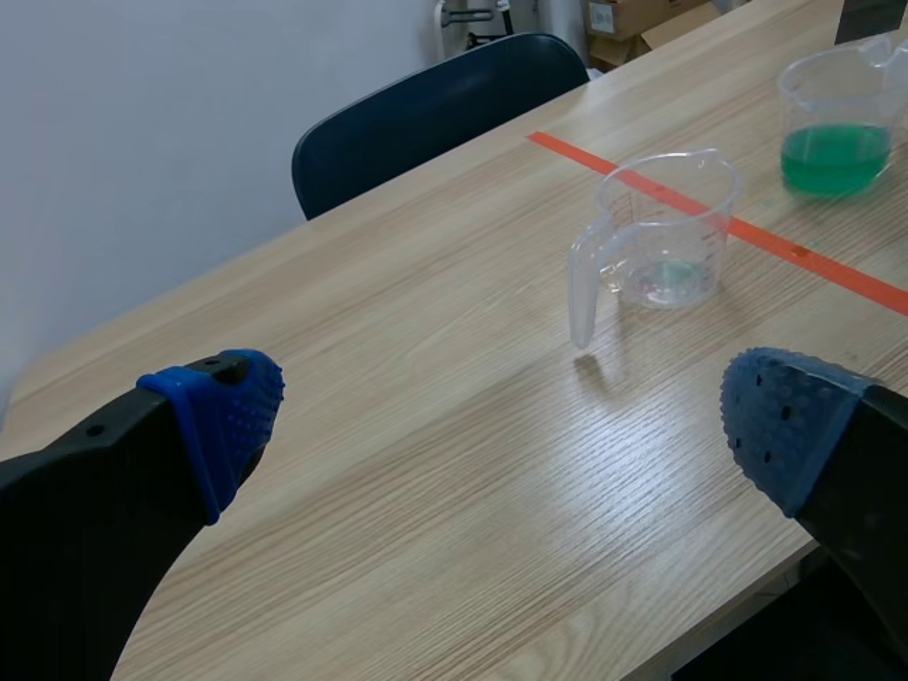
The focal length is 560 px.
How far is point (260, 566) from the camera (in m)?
0.35
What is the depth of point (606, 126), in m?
0.65
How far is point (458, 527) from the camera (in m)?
0.33
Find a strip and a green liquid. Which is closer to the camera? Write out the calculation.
Strip: at (871, 284), depth ≈ 37.6 cm
Green liquid: at (827, 159), depth ≈ 43.2 cm
Depths: 37.6 < 43.2
Closer to the camera: strip
